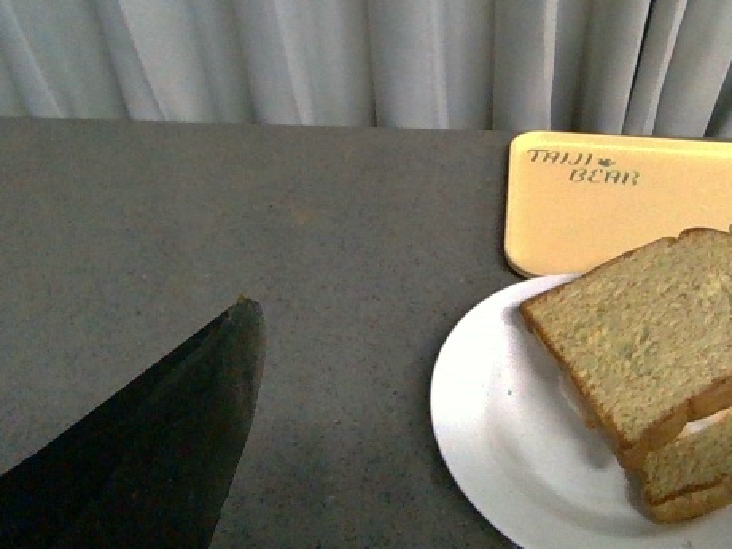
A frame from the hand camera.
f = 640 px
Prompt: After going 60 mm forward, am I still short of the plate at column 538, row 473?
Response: yes

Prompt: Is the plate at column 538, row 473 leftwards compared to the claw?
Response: no

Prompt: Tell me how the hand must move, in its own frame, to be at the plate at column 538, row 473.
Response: 35 mm to the right, 234 mm down, 141 mm forward

